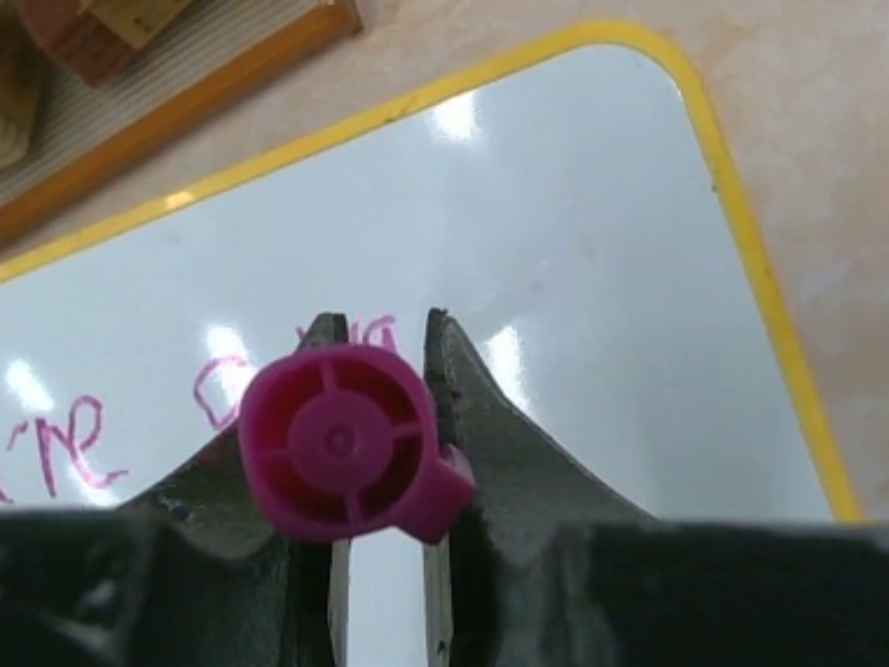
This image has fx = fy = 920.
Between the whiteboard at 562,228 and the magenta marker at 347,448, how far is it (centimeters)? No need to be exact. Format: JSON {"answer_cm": 16}
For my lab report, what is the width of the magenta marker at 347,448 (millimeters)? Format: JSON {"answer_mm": 17}
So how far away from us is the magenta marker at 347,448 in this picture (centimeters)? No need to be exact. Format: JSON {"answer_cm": 8}
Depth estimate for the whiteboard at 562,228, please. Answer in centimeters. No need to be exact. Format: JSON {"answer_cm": 23}
